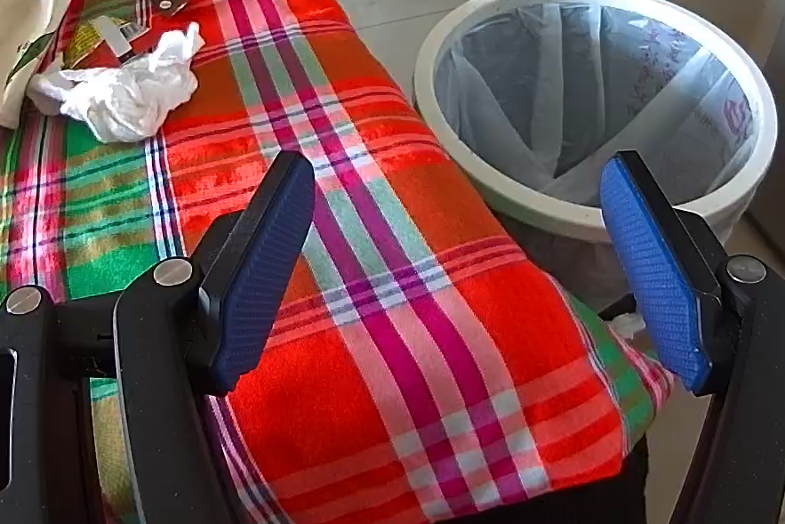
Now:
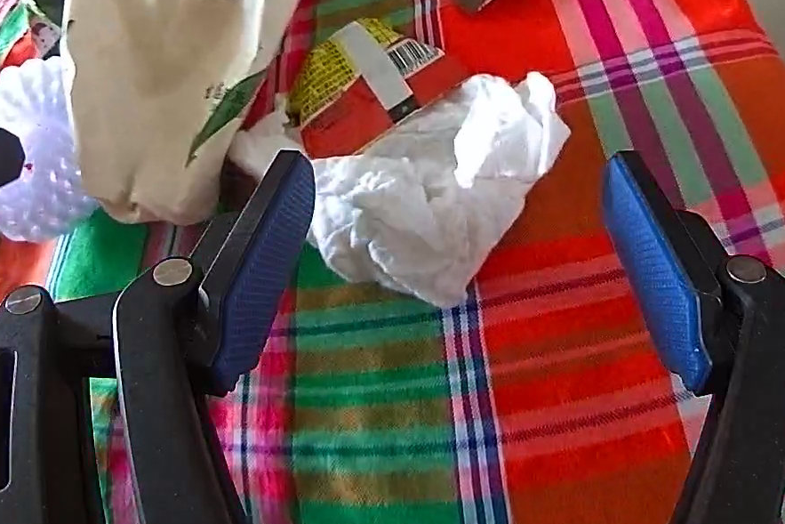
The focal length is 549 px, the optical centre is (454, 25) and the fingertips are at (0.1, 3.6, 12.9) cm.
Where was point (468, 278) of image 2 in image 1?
[157, 125]
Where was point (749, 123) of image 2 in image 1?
[322, 60]
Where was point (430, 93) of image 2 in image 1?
[141, 48]
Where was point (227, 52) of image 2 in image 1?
[30, 27]
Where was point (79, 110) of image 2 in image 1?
out of view
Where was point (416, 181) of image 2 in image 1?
[130, 73]
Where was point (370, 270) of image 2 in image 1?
[106, 120]
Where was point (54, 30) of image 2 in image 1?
out of view
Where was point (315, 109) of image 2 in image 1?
[78, 57]
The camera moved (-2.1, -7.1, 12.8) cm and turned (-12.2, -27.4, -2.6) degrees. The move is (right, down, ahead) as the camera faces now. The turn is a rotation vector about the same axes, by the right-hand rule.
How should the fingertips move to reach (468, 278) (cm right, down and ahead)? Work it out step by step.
Match in image 1: (157, 125)
Lens distortion: large, but it mostly cancels out here
Corrected for the turn = (157, 125) rotated by (12.2, 27.4, 2.6) degrees = (446, -6)
Shift in y = -6 - 278 = -284 px
Pixels from centre = -6 - 25 = -31 px
Depth = (focal length * move down - pixels from centre * move ahead) / shift = (549 * (-7.1) - (-31) * 12.8) / (-284) = (-3897.9 - (-396.8)) / (-284) = -3501.1 / (-284) = 12.3 cm
Right of the camera ~ 0.3 cm
Down from the camera ~ 6.1 cm
Offset = (right, down, depth) - fingertips = (0.3, 6.1, 12.3) - (0.1, 3.6, 12.9) = (0.2, 2.5, -0.6) cm
Would the fingertips close on that exact spot? no
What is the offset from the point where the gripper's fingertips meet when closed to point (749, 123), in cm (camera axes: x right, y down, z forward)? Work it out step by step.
Match in image 1: (322, 60)
Lens distortion: large, but it mostly cancels out here
Corrected for the turn = (322, 60) rotated by (12.2, 27.4, 2.6) degrees = (592, -60)
Shift in y = -60 - 123 = -183 px
Pixels from centre = -60 - 25 = -85 px
Depth = (focal length * move down - pixels from centre * move ahead) / shift = (549 * (-7.1) - (-85) * 12.8) / (-183) = (-3897.9 - (-1088)) / (-183) = -2809.9 / (-183) = 15.4 cm
Right of the camera ~ 9.4 cm
Down from the camera ~ 3.1 cm
Offset = (right, down, depth) - fingertips = (9.4, 3.1, 15.4) - (0.1, 3.6, 12.9) = (9.3, -0.5, 2.5) cm
Would the fingertips close on that exact spot? no
